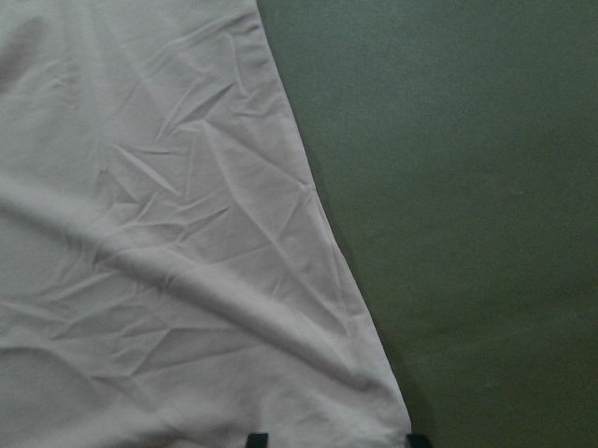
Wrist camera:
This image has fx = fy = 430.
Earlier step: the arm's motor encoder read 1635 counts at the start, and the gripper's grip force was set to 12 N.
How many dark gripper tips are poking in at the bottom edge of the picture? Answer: Two.
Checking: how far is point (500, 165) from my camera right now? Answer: about 0.212 m
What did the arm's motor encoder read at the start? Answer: The motor encoder read 1635 counts at the start.
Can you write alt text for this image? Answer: A wrinkled pale grey cloth lies over the left side of a plain dark green surface in dim light.
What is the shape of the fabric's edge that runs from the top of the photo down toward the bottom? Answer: It is a nearly straight line that slants down to the right.
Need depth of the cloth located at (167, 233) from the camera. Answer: about 0.237 m
